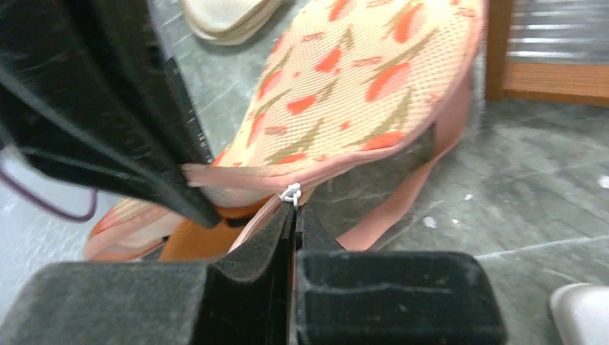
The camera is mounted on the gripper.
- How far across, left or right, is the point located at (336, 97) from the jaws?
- Right 0.022 meters.
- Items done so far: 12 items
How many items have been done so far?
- So far, 12 items have been done.
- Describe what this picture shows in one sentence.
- A black gripper is at the edge of a pale orange fabric item printed with red-orange and green shapes, above a grey speckled surface.
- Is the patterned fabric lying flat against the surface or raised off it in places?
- Raised in places
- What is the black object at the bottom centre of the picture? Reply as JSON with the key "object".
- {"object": "gripper finger"}
